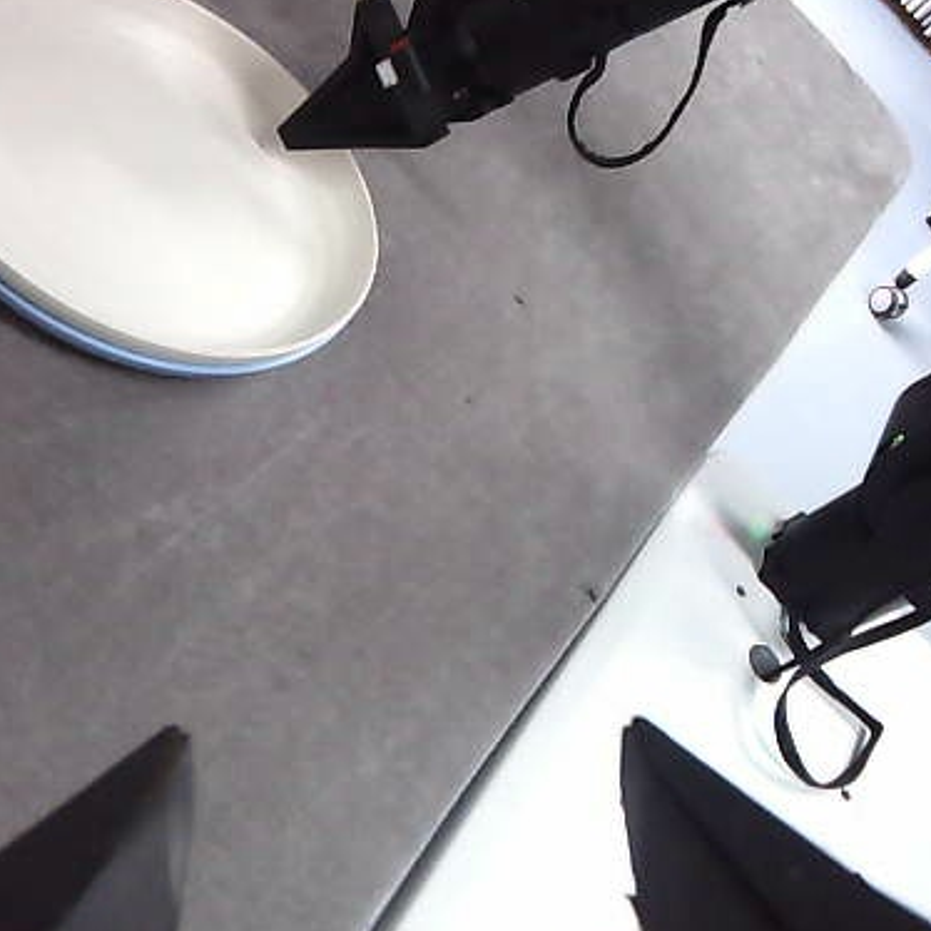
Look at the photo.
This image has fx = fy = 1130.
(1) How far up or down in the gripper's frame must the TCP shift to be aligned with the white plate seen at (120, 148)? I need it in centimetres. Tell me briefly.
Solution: It's 3.6cm up in the gripper's frame.
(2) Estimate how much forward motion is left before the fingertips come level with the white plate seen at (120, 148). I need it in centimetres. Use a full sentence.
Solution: The approach depth from the fingertips to the white plate seen at (120, 148) is about 40.2cm.
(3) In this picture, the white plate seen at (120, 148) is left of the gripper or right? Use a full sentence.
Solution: From the hand's current position, the white plate seen at (120, 148) is to the left.
